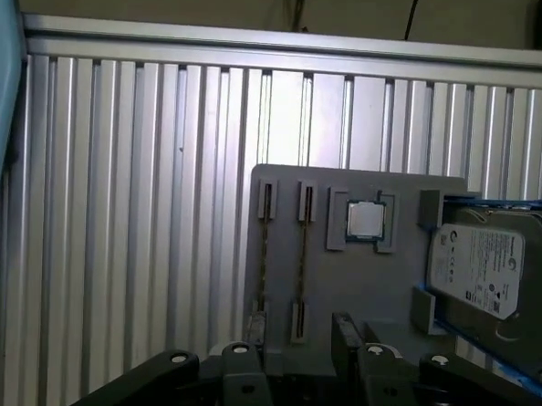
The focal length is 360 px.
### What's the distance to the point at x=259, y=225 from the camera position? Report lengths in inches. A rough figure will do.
About 13 inches

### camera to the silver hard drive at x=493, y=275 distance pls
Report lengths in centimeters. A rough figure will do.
About 24 centimeters

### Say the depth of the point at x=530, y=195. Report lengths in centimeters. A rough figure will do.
About 35 centimeters

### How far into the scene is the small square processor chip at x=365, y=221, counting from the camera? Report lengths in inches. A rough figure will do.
About 13 inches

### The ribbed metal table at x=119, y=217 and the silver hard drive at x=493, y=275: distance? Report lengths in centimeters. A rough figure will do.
About 31 centimeters

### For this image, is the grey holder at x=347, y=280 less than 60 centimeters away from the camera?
Yes

